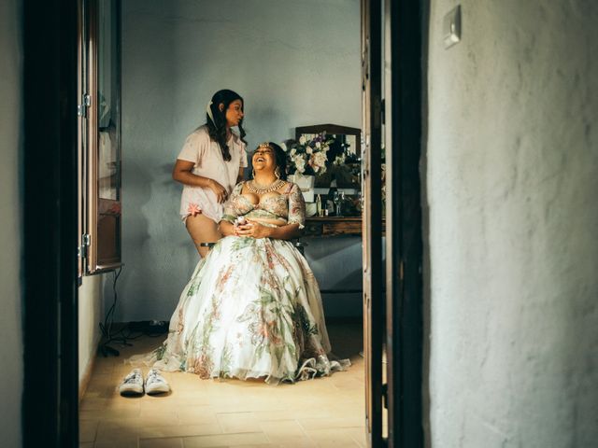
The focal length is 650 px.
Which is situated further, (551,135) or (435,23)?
(435,23)

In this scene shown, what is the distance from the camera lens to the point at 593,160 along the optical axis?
1174mm

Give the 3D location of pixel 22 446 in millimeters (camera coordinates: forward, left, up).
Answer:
(1755, 745, -601)

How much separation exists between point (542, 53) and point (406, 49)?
647 mm

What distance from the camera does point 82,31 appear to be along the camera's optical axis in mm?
2828

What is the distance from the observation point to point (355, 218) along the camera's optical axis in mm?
4898

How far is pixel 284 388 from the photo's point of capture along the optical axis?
11.1 feet

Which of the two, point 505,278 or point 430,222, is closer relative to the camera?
point 505,278

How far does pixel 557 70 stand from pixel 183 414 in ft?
7.21

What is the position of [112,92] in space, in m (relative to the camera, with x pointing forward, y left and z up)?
(3.90, 1.12, 0.79)

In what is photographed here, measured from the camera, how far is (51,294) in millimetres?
1786

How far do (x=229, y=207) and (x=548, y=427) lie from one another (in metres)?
3.09

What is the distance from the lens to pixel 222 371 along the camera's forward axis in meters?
3.52

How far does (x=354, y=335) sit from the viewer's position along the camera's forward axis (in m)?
4.99

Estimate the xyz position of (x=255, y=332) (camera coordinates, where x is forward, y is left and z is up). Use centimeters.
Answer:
(355, 24, -59)

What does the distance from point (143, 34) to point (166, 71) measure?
0.34m

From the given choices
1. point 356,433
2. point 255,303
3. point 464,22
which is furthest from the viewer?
point 255,303

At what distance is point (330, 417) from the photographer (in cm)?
283

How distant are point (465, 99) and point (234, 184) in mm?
3193

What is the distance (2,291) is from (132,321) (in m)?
3.55

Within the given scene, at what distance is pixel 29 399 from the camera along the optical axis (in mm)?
1762

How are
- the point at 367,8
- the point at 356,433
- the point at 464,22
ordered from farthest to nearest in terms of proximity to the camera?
the point at 356,433
the point at 367,8
the point at 464,22

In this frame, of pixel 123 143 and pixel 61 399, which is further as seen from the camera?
pixel 123 143
